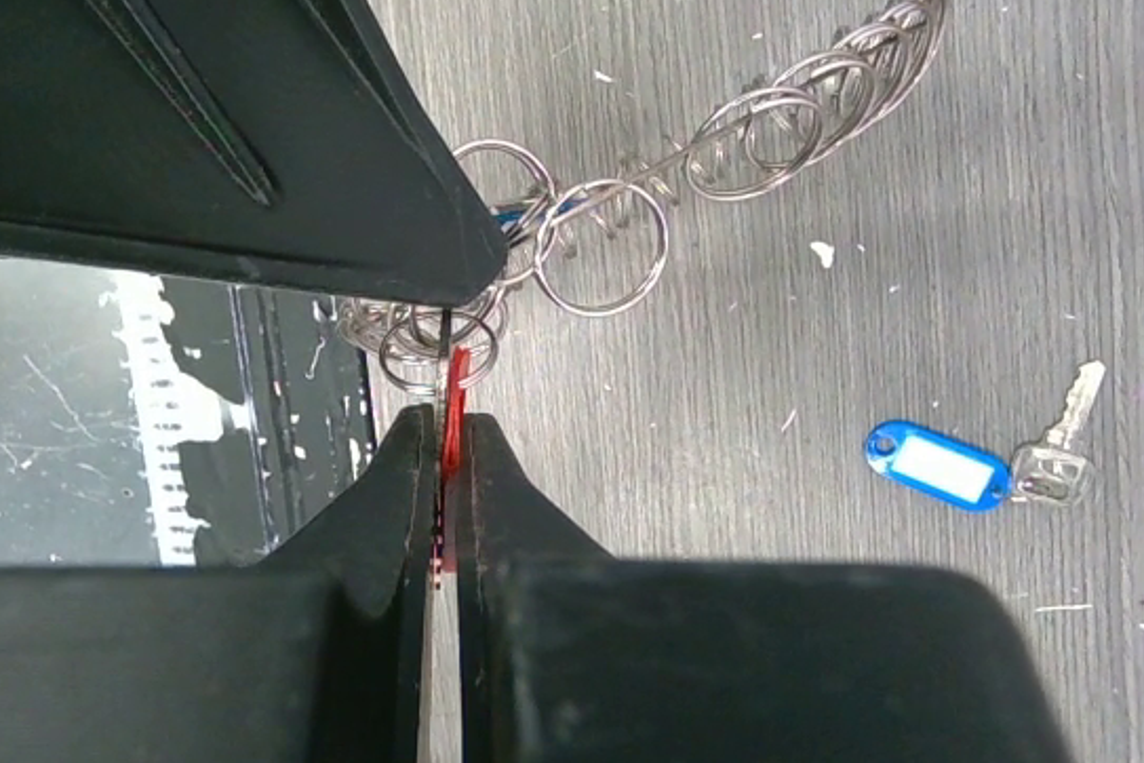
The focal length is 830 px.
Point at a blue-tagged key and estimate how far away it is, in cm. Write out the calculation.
Pixel: (938, 466)
Endpoints: (927, 492), (949, 437)
Size in the image = √((949 − 927)² + (492 − 437)²) = 59 px
True size ≈ 2.2 cm
Distance from the camera = focal length × true size / size in the image = 830 × 2.2 / 59 = 30.9 cm
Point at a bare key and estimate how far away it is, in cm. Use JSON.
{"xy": [1050, 468], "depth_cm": 29.0}
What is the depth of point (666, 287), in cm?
32.6
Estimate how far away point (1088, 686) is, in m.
0.296
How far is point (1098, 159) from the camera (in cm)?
27.3
